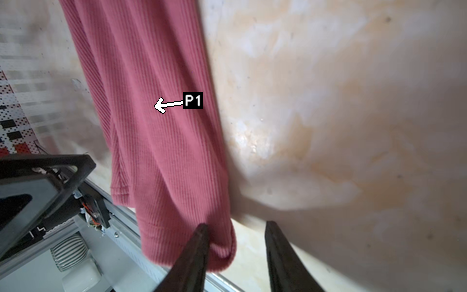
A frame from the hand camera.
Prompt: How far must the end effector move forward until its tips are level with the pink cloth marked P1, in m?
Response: 0.034

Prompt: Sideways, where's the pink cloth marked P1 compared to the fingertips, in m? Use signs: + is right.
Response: -0.046

